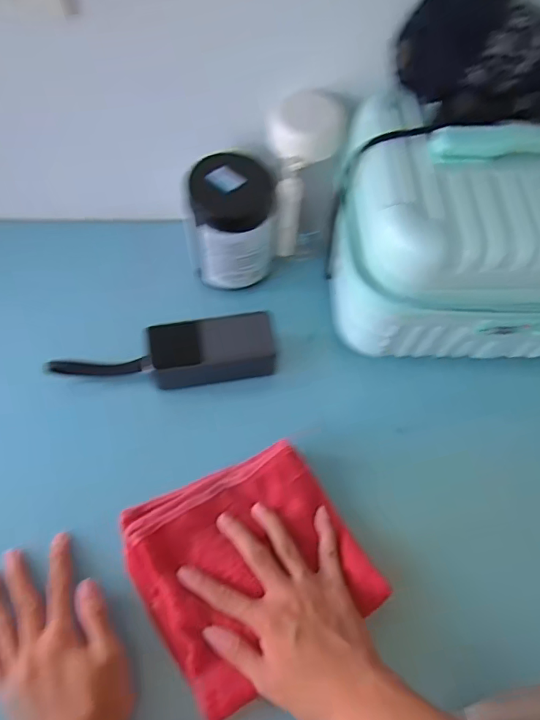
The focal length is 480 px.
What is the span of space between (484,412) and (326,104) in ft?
1.25

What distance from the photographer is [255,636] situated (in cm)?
38.3

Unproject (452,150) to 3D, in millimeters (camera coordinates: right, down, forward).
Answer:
(146, -167, 387)

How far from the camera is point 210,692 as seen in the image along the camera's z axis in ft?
1.20

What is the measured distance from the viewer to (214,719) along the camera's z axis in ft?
1.19

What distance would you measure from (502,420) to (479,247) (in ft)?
0.89

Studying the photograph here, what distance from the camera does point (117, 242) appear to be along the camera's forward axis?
2.792ft

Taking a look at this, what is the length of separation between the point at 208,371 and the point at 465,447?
327 mm

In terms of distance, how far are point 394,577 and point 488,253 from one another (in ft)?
1.40

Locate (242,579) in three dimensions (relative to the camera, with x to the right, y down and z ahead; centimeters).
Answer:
(-2.3, 18.4, 40.7)

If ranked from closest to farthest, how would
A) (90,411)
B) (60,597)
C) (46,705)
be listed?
(46,705)
(60,597)
(90,411)

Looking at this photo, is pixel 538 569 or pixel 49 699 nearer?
pixel 49 699

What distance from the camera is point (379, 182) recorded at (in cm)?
39.5

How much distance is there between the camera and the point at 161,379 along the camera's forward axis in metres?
0.47

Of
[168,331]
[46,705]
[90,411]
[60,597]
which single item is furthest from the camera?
[90,411]

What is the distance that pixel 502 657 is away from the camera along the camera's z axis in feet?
1.69

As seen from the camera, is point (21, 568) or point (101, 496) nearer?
point (21, 568)

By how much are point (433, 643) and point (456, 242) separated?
1.497ft

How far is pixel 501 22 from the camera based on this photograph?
0.38 metres

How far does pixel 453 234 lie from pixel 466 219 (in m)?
0.02

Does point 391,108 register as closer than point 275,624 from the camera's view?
No

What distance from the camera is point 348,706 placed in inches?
12.81

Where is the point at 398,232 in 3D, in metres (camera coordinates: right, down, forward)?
(0.101, -0.100, 0.380)
